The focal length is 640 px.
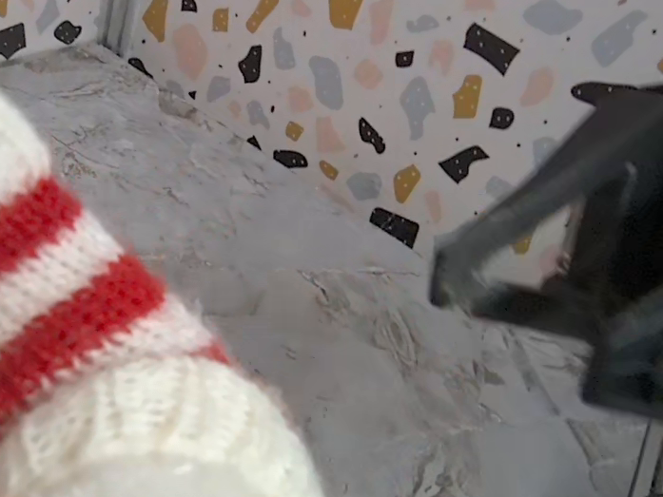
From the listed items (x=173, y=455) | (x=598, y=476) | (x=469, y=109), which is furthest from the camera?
(x=469, y=109)

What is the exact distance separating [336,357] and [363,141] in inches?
12.77

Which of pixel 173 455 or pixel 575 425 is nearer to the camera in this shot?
pixel 173 455

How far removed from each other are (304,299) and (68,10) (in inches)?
19.16

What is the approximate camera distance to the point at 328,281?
2.014 ft

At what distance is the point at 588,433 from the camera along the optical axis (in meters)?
0.602

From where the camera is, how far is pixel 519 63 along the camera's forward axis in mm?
725

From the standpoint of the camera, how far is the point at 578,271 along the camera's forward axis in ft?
0.703

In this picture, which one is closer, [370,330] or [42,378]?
[42,378]

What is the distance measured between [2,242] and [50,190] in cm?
1.1

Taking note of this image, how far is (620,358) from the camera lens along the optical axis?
0.468ft

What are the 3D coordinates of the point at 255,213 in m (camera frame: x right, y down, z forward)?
(-0.079, -0.031, 0.653)

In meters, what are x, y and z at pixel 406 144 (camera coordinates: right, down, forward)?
(0.071, -0.102, 0.780)

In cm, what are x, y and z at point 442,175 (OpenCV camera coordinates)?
(10.8, -6.9, 77.5)

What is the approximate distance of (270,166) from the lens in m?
0.738

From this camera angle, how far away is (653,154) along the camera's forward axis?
0.205 metres

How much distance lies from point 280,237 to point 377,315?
114 millimetres

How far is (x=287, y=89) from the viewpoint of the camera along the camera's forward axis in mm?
811

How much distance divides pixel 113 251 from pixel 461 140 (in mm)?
697

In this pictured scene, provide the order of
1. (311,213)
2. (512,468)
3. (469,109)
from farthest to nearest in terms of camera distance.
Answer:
(469,109)
(311,213)
(512,468)

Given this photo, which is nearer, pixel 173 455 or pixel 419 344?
pixel 173 455

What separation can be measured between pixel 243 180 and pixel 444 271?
53.3 centimetres

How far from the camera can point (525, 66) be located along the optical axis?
2.376 ft
